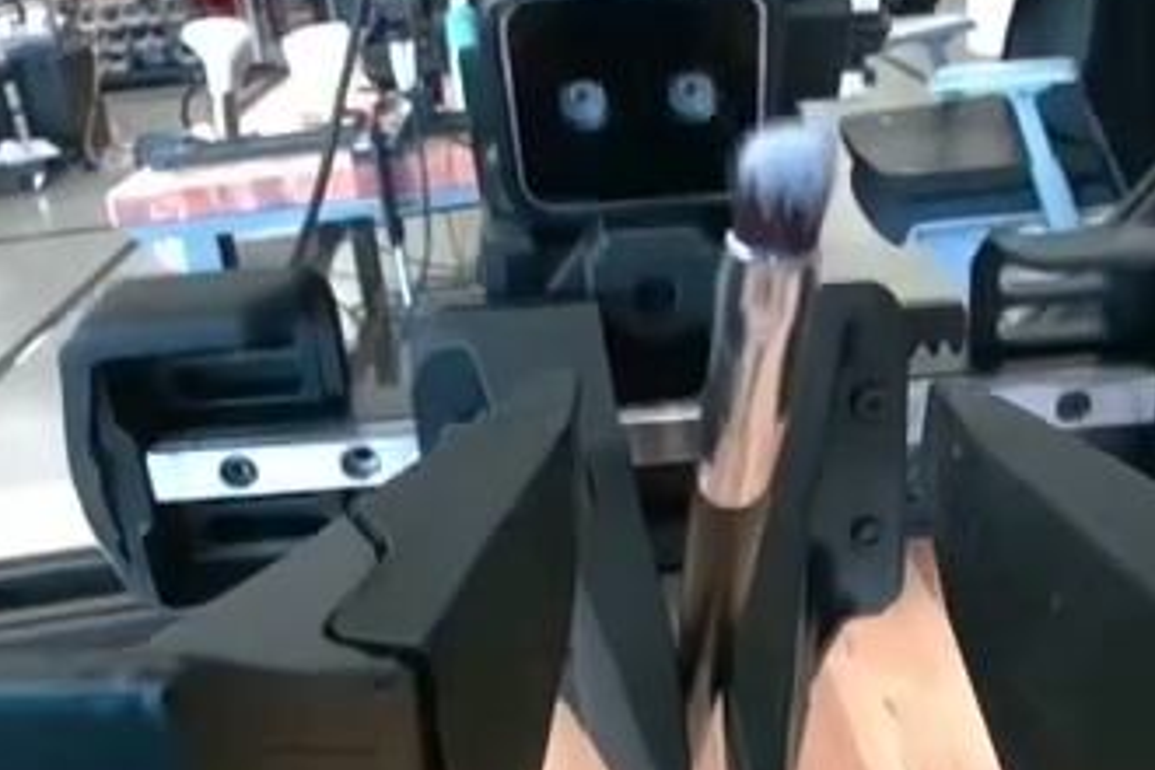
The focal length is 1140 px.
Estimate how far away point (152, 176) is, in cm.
153.6
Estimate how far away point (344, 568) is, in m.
0.068
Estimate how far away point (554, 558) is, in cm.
8.7
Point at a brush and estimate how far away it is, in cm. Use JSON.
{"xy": [782, 173], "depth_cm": 12.1}
